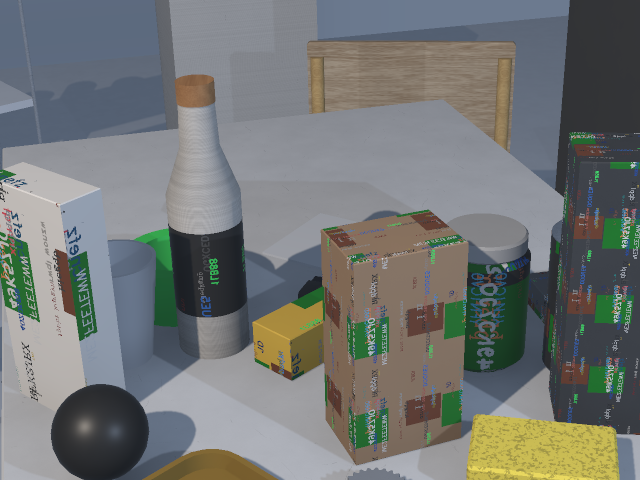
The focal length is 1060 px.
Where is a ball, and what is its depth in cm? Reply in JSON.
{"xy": [99, 432], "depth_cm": 70.1}
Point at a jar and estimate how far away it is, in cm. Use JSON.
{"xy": [494, 290], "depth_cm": 81.2}
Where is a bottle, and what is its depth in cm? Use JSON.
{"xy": [206, 231], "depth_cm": 82.8}
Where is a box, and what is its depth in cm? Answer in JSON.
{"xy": [57, 284], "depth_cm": 74.7}
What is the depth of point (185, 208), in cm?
82.2
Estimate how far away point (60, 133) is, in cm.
422.9
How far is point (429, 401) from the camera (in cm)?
74.7
